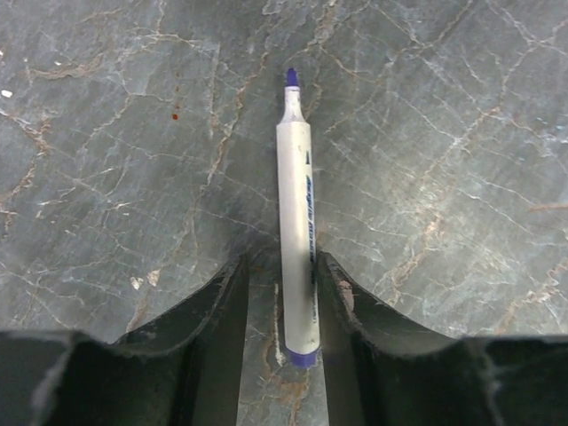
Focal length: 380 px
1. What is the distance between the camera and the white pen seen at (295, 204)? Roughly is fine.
6 inches
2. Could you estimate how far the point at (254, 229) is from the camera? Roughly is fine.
6 inches
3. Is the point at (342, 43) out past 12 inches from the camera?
no
